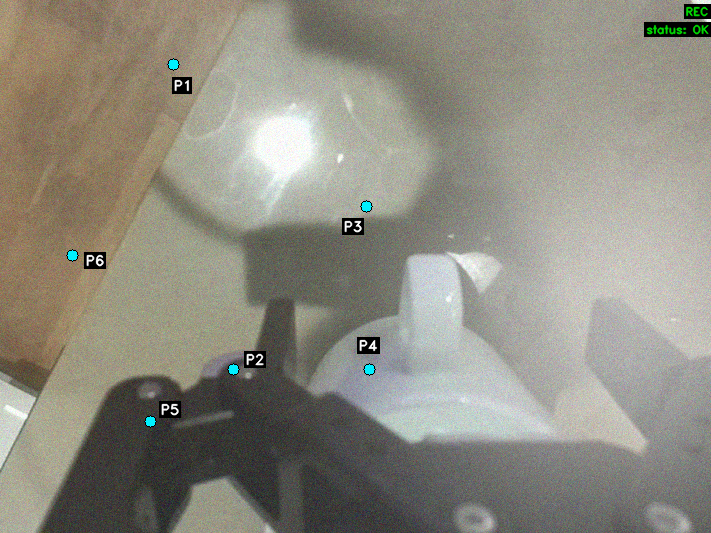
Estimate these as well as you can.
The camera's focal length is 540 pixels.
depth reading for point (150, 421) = 98 millimetres
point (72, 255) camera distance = 1159 millimetres
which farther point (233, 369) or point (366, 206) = point (366, 206)
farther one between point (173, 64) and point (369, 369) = point (173, 64)
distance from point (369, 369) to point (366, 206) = 59 millimetres
